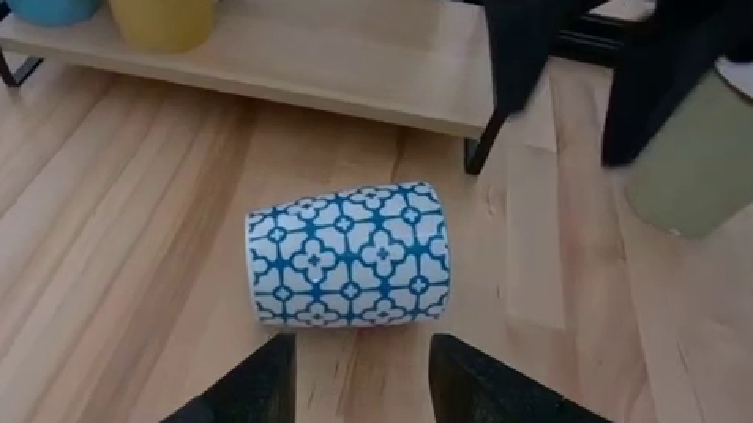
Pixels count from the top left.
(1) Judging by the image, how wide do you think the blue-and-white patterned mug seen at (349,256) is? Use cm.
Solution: About 7.5 cm across.
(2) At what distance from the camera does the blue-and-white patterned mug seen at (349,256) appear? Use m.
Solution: Around 0.265 m.
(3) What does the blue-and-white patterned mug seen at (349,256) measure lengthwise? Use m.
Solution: Best guess, 0.106 m.
